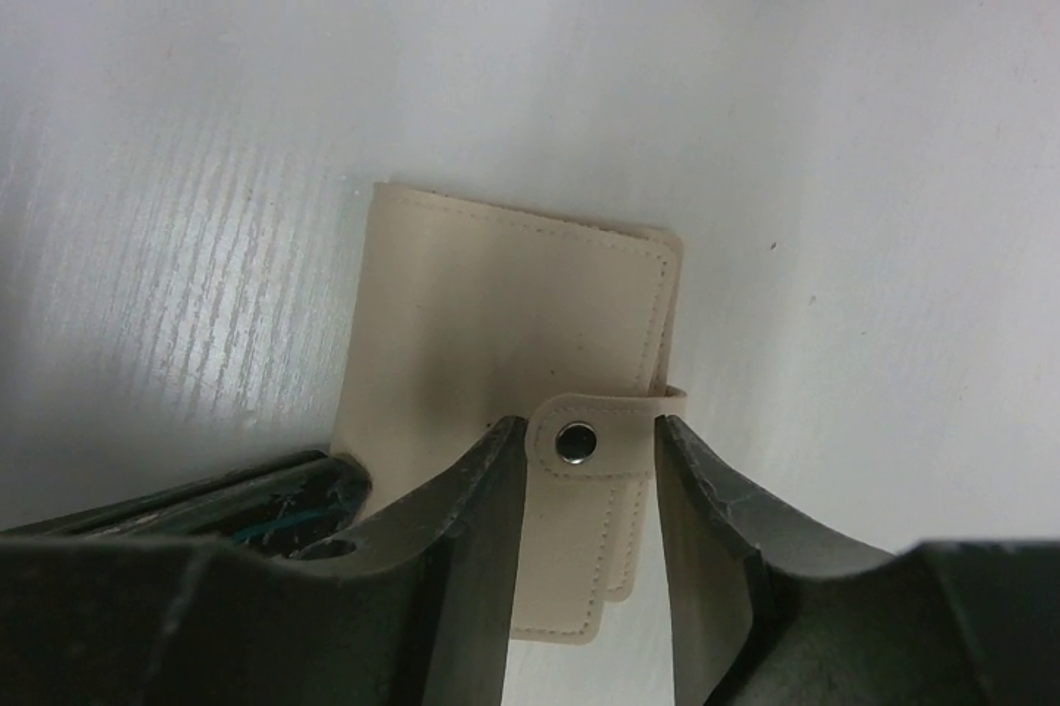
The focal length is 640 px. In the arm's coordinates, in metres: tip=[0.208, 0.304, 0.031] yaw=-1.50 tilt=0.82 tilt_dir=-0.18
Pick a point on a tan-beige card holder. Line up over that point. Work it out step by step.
Tan-beige card holder: at (514, 319)
Where the gripper would land: (588, 425)
Error right in the picture ≈ -0.016 m
Error up in the picture ≈ 0.024 m
Picture right, in the arm's axes = (cos(yaw), sin(yaw)) = (cos(-1.50), sin(-1.50)) = (0.071, -0.997)
Picture up, in the arm's axes = (-sin(yaw), cos(yaw)) = (0.997, 0.071)
Move = error right * picture right + error up * picture up = -0.016 * (0.071, -0.997) + 0.024 * (0.997, 0.071) = (0.023, 0.018) m
Goal = tip + move = (0.208, 0.304) + (0.023, 0.018) = (0.231, 0.322) m
Length of the move = sqrt(0.023^2 + 0.018^2) = 0.029 m
Lined up before moving (within 0.02 m)? 0.029 >= 0.02, so no
